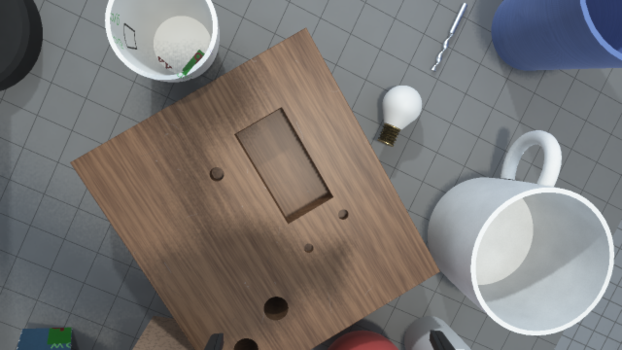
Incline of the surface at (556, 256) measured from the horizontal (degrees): 88
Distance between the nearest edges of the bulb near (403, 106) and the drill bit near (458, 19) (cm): 2.6
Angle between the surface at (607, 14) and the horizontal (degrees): 83
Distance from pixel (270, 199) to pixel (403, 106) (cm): 11.7
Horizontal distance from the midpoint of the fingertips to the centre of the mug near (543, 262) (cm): 15.3
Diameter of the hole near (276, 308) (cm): 1.6
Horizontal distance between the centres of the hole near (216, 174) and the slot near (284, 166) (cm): 4.3
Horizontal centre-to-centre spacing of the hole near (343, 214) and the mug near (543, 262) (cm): 12.9
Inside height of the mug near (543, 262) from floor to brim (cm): 7.7
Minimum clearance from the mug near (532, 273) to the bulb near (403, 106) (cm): 6.1
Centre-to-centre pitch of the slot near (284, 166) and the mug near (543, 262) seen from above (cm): 17.5
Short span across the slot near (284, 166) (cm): 3.4
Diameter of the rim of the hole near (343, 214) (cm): 0.7
